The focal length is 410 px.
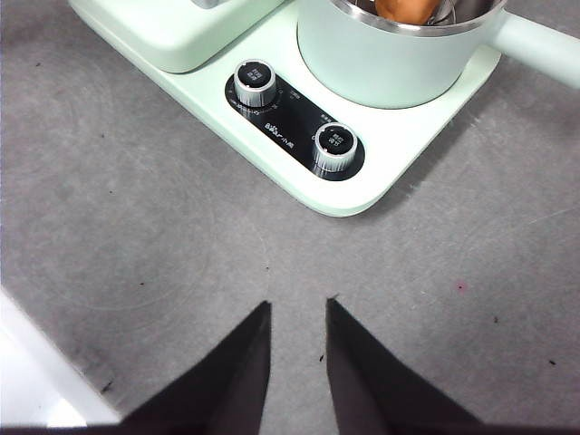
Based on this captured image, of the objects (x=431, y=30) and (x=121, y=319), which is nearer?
(x=431, y=30)

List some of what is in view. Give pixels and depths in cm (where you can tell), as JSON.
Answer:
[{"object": "steamer", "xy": [391, 59], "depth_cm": 29.4}, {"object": "orange-brown potato", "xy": [408, 6]}]

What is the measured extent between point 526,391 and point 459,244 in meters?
0.126

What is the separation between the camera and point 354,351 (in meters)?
0.089

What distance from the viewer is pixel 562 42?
30.0cm

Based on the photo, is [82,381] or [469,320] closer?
[82,381]

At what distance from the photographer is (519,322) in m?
0.344

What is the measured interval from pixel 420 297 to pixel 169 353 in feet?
0.680

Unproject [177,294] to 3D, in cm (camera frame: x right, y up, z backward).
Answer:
(-9.8, -6.4, -33.3)

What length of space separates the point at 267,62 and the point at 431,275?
0.234m

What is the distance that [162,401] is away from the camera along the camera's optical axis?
0.072 meters

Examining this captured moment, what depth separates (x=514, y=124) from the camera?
42.0 centimetres

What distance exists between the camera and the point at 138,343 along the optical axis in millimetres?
317

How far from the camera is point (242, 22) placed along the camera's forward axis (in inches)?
13.85

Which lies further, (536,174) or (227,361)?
(536,174)

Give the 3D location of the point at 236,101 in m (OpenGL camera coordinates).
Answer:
(-0.050, 0.094, -0.336)

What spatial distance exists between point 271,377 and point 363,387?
25.6 cm

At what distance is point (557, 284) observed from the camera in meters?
0.359
